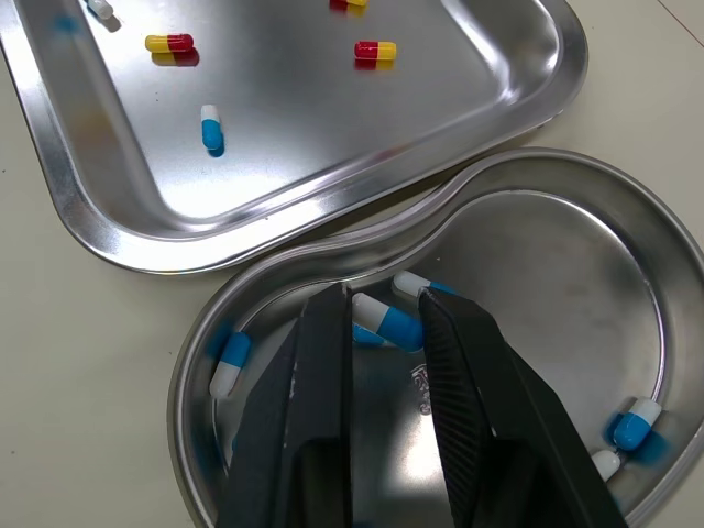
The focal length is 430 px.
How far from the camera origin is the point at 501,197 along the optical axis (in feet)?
0.548

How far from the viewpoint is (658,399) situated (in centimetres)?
14.1

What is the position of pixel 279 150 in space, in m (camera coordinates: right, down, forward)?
(-0.030, -0.047, 0.175)

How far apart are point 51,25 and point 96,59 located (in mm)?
19

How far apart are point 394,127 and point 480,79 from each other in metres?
0.047

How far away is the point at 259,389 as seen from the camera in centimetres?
6.8

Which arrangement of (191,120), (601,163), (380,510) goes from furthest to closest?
1. (191,120)
2. (601,163)
3. (380,510)

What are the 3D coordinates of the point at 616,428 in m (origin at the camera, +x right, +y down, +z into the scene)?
(0.086, 0.054, 0.139)

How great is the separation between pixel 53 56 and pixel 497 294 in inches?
7.68

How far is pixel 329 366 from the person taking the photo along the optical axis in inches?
2.70

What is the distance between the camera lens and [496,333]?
0.076 m

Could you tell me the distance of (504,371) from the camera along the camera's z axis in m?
0.068

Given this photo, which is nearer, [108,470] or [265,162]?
[108,470]

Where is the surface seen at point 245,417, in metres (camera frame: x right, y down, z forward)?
(-0.016, 0.022, 0.063)

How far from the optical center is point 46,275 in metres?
0.153

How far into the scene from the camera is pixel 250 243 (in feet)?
0.450

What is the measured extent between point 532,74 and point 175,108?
5.86 inches

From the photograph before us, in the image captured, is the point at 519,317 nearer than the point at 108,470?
No

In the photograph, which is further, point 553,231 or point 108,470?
point 553,231

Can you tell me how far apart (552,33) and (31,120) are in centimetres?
20.0

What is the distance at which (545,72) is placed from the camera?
0.553 ft

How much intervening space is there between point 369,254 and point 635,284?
0.327 ft

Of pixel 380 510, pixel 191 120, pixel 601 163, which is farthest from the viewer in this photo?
pixel 191 120
